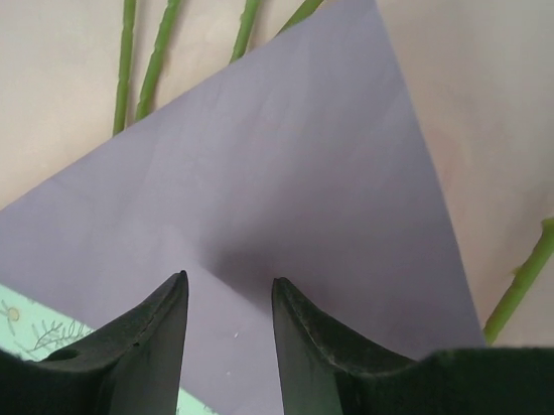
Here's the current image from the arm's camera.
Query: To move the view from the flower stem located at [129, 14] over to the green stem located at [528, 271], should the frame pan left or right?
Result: right
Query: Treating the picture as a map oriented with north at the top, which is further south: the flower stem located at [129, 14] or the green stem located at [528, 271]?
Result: the green stem
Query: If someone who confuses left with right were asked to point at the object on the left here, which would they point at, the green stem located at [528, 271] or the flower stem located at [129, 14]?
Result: the green stem
